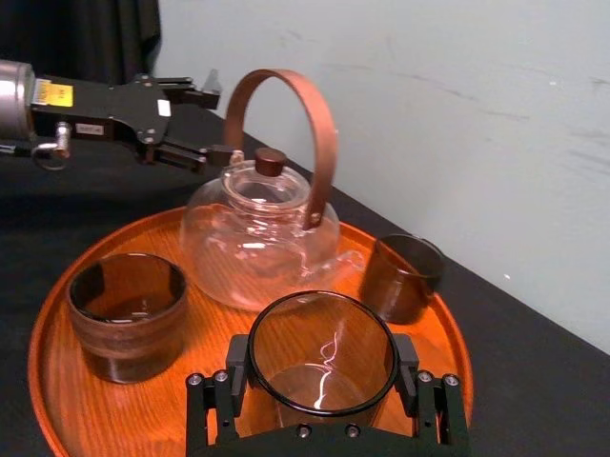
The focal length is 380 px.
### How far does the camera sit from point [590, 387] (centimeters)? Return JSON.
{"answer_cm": 32.3}

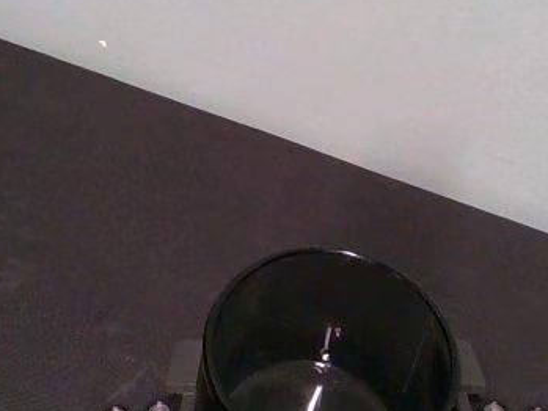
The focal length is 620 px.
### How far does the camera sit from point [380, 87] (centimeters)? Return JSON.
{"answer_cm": 29.6}

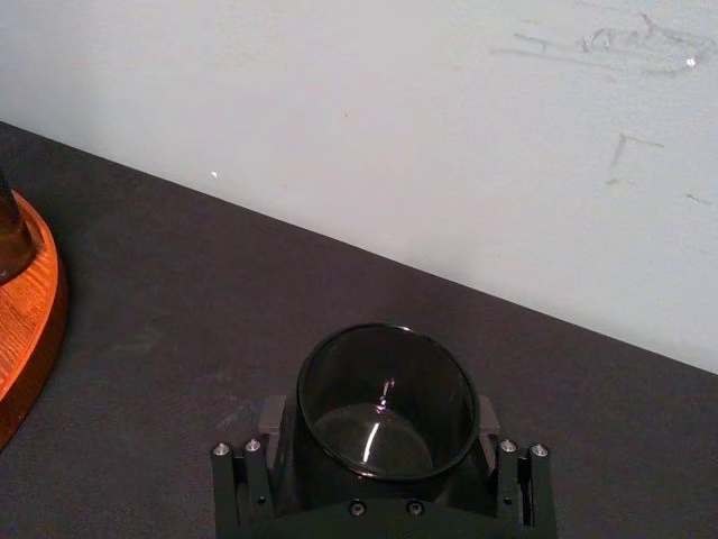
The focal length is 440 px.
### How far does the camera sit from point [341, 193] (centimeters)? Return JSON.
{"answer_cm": 31.5}

